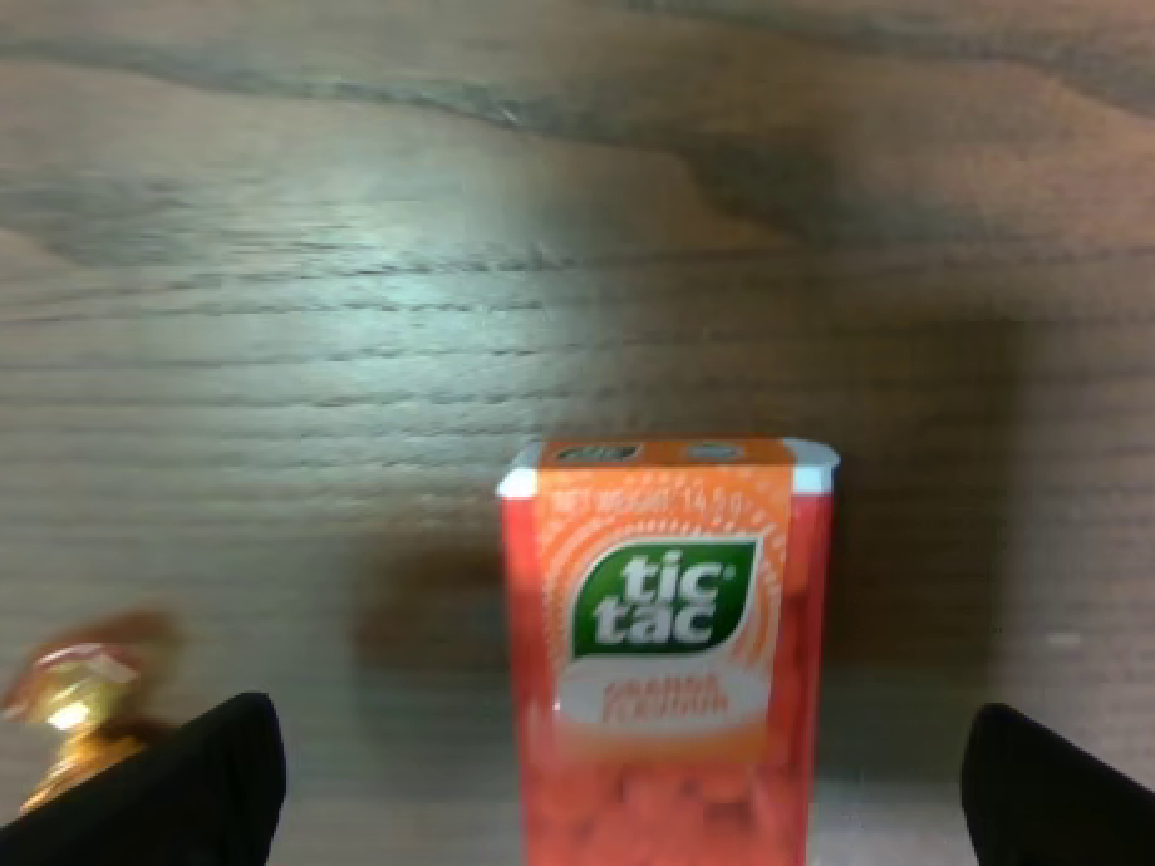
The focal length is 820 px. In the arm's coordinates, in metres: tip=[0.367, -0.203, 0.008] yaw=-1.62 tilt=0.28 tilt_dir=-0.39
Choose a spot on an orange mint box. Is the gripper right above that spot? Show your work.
Orange mint box: at (664, 528)
Where the gripper would land: (606, 749)
Gap right in the image ≈ 0.007 m
Gap up in the image ≈ 0.027 m
Image right, in the arm's axes = (cos(yaw), sin(yaw)) = (cos(-1.62), sin(-1.62)) = (-0.049, -0.999)
Image up, in the arm's axes = (-sin(yaw), cos(yaw)) = (0.999, -0.049)
Move = gap right × image right + gap up × image up = 0.007 × (-0.049, -0.999) + 0.027 × (0.999, -0.049) = (0.027, -0.008) m
New position = tip + move = (0.367, -0.203) + (0.027, -0.008) = (0.394, -0.211) m
Length of the move = √(0.027² + (-0.008)²) = 0.028 m
Lined up (within 0.02 m)? 0.028 ≥ 0.02, so no
